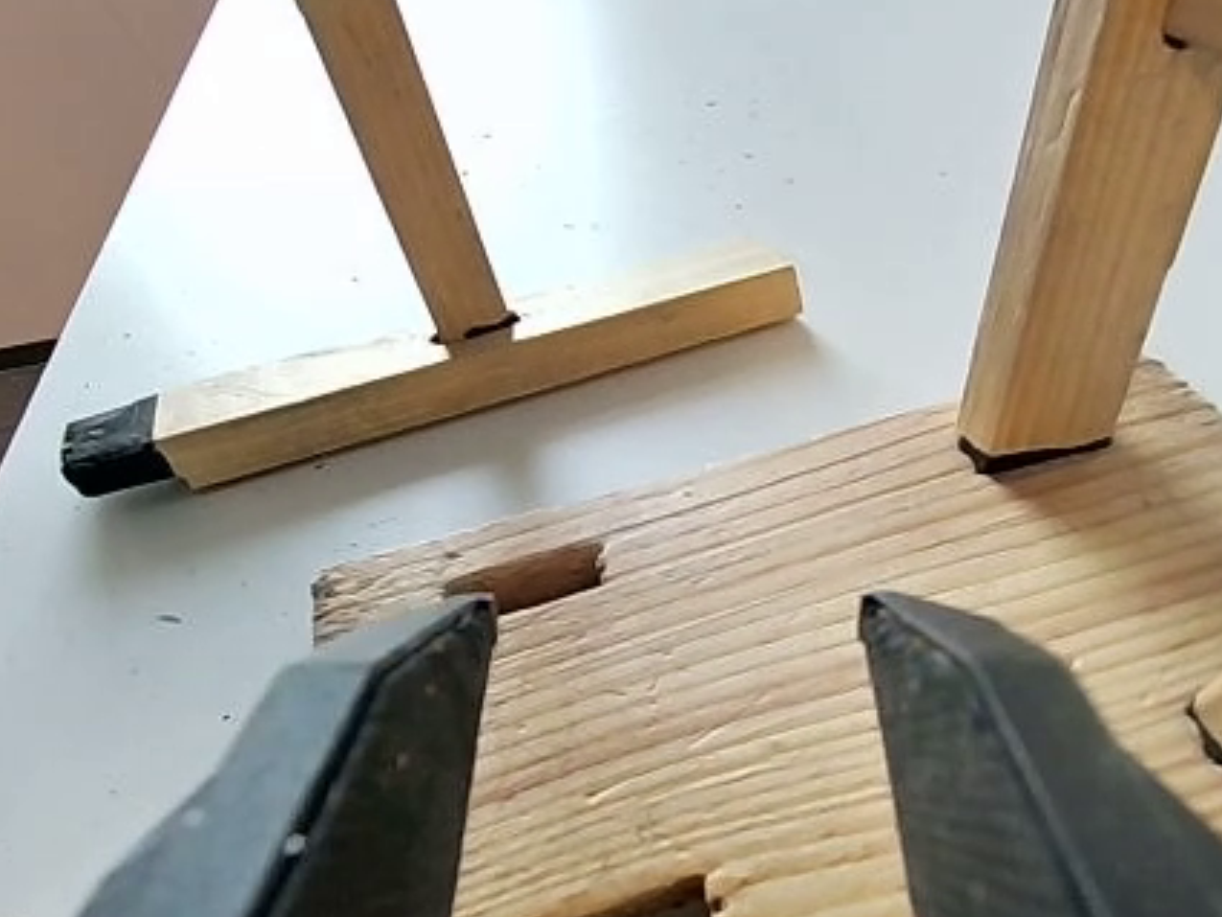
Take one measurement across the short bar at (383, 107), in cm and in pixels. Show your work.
True size ≈ 2.3 cm
Edge pixels: (348, 123), (428, 89)
Size in the image = √((428 - 348)² + (123 - 89)²) = 87 px
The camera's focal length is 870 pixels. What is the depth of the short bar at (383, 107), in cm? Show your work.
Distance from the camera = focal length · true size / size in the image = 870 · 2.3 / 87 = 23.0 cm
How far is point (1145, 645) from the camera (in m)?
0.17
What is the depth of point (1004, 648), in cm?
7.8
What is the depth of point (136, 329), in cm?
33.9
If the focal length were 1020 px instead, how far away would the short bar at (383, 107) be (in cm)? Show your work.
Distance from the camera = focal length · true size / size in the image = 1020 · 2.3 / 87 = 27.0 cm
